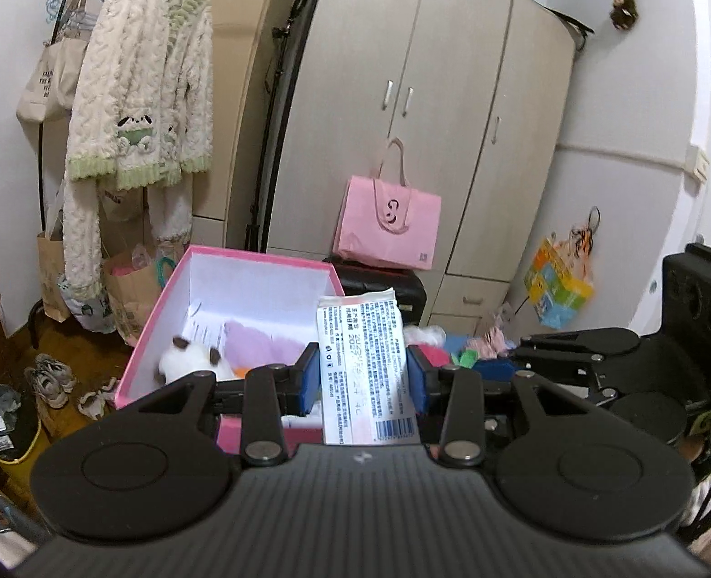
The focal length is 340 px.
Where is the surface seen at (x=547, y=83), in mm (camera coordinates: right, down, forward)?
(742, -783, 970)

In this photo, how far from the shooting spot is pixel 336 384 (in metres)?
0.137

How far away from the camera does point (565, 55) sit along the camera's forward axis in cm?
90.9

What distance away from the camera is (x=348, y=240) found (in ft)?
3.363

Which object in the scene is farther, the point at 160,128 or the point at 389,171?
the point at 389,171

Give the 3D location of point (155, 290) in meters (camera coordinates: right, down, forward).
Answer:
(-0.633, 0.010, 0.938)

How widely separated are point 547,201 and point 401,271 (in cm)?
69.5

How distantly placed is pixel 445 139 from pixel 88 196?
109.8 cm

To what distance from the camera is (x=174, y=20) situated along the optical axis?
0.604 m

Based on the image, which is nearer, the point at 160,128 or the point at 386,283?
the point at 160,128

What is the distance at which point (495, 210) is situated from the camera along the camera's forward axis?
3.927ft

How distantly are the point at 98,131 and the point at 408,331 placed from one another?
0.758 m

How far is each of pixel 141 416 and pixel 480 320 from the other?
4.919 ft

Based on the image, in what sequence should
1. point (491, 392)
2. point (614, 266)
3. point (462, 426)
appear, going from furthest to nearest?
point (614, 266) > point (491, 392) > point (462, 426)

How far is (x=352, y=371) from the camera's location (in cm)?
13.9

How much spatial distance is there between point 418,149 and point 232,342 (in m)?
0.932

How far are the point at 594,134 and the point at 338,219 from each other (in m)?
0.991

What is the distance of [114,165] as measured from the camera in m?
0.586

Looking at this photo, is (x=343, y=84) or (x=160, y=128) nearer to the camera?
(x=160, y=128)

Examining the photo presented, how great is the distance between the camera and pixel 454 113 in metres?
1.010

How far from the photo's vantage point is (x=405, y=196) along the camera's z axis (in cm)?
105.0

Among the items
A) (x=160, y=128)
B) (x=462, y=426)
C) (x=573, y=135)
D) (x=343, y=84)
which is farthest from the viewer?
(x=573, y=135)

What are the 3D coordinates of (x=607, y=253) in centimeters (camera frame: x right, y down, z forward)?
(78.6, -10.0, 84.1)
